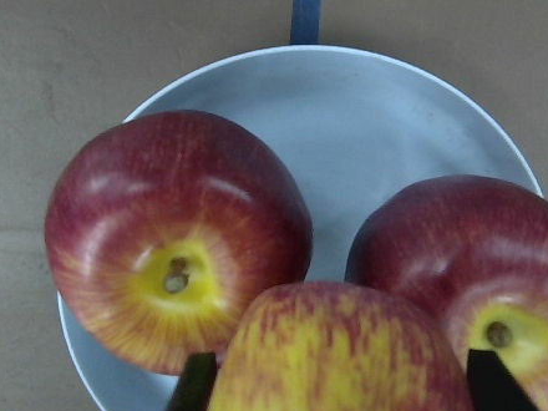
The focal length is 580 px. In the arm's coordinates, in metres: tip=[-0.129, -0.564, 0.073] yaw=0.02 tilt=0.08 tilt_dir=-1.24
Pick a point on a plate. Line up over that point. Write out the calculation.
Plate: at (363, 125)
Going straight down, the gripper lands at: (325, 289)
Offset right in the image ≈ 0.015 m
Offset up in the image ≈ 0.065 m
Image right, in the arm's axes = (cos(yaw), sin(yaw)) = (cos(0.02), sin(0.02)) = (1.000, 0.020)
Image up, in the arm's axes = (-sin(yaw), cos(yaw)) = (-0.020, 1.000)
Move = offset right * image right + offset up * image up = 0.015 * (1.000, 0.020) + 0.065 * (-0.020, 1.000) = (0.014, 0.065) m
Target = tip + move = (-0.129, -0.564) + (0.014, 0.065) = (-0.115, -0.499) m
Distance to move = sqrt(0.014^2 + 0.065^2) = 0.066 m
Already lined up (within 0.02 m)? 0.066 >= 0.02, so no
